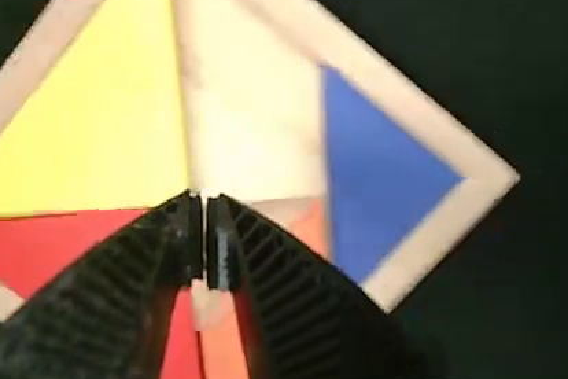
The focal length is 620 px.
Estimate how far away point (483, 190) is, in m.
0.172
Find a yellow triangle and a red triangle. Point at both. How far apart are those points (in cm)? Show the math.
Yellow triangle: pixel (95, 140), depth ≈ 17.1 cm
Red triangle: pixel (22, 250), depth ≈ 17.8 cm
Offset in the image plane ≈ 3.9 cm
Depth offset = 17.8 - 17.1 = 0.7 cm
Distance = √(offset in the image plane² + depth offset²) = √(3.9² + 0.7²) = 4.0 cm
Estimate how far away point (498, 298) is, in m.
0.188
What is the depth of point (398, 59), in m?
0.174
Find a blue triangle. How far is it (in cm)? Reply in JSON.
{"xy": [387, 180], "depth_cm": 17.4}
